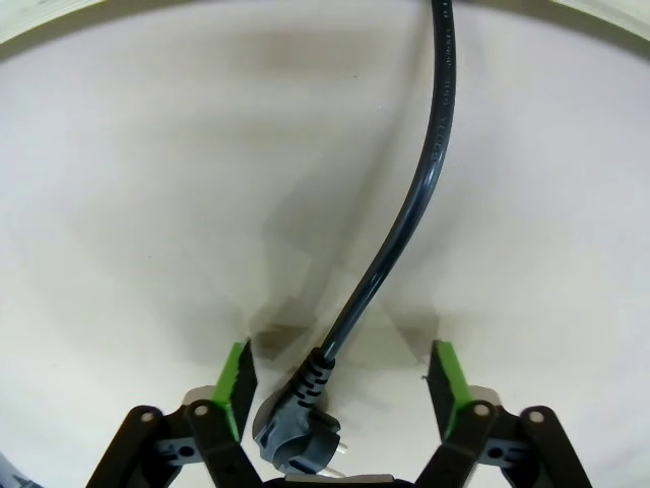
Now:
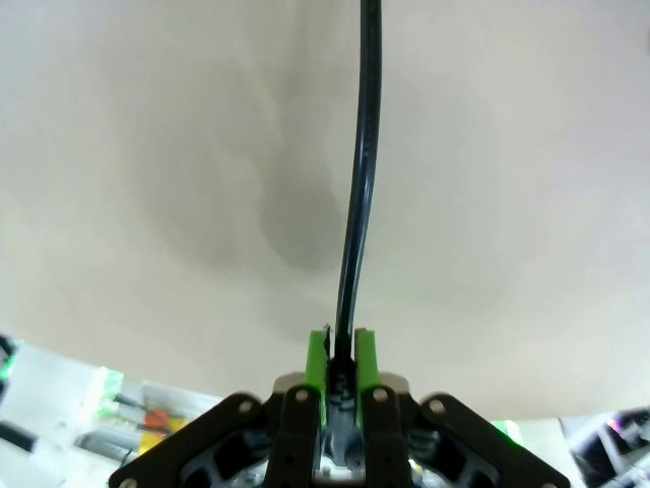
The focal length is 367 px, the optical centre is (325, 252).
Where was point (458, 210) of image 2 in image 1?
[573, 417]
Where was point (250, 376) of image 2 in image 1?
out of view
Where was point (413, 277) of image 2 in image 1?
hidden
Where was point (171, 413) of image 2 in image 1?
out of view
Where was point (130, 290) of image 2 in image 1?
out of view
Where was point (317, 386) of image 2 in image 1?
on the gripper
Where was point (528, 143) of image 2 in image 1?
[628, 353]
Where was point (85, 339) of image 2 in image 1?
out of view
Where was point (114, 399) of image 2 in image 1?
out of view
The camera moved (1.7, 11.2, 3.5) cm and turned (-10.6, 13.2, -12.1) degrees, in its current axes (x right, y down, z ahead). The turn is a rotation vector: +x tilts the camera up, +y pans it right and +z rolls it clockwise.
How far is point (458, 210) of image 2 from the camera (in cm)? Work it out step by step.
Same point in image 1: (573, 417)
Lens distortion: too large to triangulate
Estimated depth ≈ 18.3 cm
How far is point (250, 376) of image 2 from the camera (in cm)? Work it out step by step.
Same point in image 1: out of view, so can't triangulate
Estimated depth ≈ 24.8 cm
